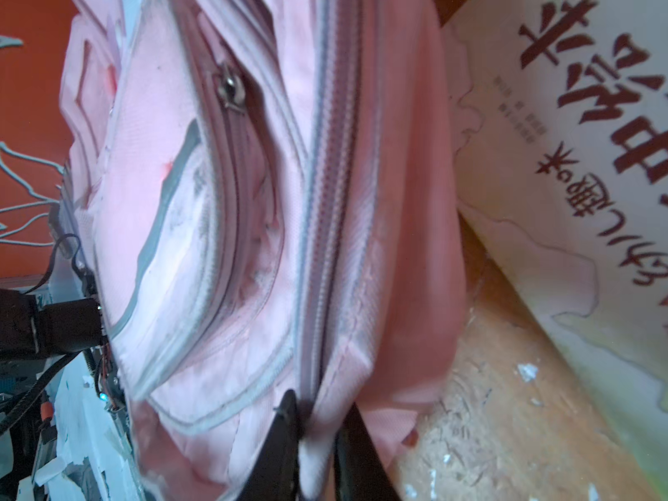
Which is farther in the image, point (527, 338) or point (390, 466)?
point (390, 466)

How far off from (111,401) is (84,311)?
0.12 metres

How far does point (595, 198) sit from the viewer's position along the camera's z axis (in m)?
0.10

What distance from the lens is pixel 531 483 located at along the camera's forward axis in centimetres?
12.2

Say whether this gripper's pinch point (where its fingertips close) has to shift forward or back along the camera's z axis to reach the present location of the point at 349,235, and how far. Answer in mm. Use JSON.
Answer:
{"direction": "back", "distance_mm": 22}

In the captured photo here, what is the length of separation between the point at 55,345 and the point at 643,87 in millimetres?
509

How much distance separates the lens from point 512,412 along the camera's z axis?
124 millimetres

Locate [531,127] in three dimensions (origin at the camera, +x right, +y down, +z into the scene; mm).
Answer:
(75, -44, 111)

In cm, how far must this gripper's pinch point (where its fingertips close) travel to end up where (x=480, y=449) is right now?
8.7

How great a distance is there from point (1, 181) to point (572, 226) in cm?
75.0

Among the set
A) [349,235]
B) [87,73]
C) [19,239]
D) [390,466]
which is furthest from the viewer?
[19,239]

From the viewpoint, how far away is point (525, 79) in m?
0.11

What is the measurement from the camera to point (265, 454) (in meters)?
0.07

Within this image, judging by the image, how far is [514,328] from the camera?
0.12 metres

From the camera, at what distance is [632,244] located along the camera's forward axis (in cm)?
9.9

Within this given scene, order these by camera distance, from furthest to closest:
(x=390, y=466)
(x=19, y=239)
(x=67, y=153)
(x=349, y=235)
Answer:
(x=19, y=239) → (x=67, y=153) → (x=390, y=466) → (x=349, y=235)

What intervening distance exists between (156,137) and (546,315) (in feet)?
0.59

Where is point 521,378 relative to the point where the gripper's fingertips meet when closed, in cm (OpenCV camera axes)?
(8.3, 0.1, 2.5)

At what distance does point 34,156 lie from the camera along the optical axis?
0.45 metres

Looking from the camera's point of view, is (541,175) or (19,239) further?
(19,239)

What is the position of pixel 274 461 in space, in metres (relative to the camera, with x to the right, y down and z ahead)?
(-0.014, 0.045, 0.065)

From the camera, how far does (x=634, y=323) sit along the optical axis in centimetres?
10.1

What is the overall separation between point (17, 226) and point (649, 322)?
82.3cm

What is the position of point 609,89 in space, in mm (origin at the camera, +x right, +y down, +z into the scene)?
(91, -50, 98)

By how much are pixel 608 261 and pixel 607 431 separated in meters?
0.06

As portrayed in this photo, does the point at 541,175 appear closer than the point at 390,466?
Yes

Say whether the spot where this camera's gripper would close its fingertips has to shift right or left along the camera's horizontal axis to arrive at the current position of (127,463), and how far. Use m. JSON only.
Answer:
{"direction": "left", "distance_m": 0.268}
